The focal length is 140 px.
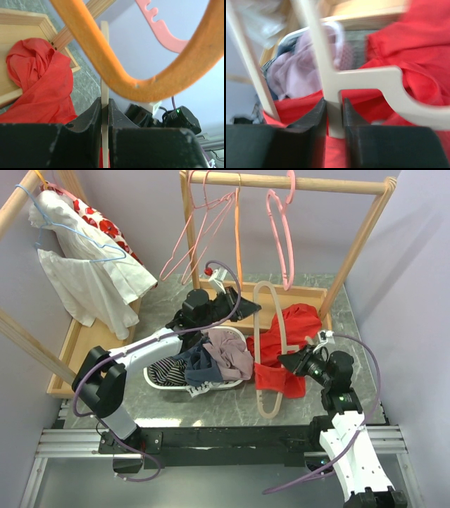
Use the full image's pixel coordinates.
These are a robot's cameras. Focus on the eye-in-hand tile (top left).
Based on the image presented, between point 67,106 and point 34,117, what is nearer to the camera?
point 34,117

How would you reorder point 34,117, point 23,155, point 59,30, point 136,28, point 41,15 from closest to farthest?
1. point 23,155
2. point 34,117
3. point 41,15
4. point 136,28
5. point 59,30

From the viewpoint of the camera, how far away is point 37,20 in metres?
0.478

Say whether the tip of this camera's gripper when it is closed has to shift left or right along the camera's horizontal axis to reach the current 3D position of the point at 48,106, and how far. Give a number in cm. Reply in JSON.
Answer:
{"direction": "left", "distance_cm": 15.1}

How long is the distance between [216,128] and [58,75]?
737 mm

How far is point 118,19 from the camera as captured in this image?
0.561 meters

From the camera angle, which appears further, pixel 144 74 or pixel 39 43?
pixel 144 74

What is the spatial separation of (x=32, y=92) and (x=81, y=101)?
0.231 m

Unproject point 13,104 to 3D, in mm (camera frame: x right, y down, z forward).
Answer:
(-221, 45, 305)

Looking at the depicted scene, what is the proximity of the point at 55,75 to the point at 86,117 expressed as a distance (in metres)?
0.302

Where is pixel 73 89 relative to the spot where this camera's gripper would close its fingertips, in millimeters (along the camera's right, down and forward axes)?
(-138, 1, 372)

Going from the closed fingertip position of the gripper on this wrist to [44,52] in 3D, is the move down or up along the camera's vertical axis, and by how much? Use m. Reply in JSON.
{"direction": "up", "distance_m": 0.106}

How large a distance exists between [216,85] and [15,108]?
699 mm

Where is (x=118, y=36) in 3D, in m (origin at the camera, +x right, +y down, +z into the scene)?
(0.031, -0.210, 0.590)

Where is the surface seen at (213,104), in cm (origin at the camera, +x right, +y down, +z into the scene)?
(45.1, 8.9, 60.2)

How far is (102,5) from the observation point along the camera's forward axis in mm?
384

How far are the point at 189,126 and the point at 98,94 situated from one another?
408 mm

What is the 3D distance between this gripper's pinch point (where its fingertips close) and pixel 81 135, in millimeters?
107

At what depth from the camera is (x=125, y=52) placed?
613mm

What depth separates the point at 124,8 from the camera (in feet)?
1.757

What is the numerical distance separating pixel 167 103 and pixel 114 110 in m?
0.629

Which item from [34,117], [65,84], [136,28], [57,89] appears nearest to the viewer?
[34,117]

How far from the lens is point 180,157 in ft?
0.096

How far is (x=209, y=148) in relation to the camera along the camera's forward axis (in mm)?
639

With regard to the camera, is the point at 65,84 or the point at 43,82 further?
the point at 65,84

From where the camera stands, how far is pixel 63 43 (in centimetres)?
48.1

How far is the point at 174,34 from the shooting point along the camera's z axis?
0.524m
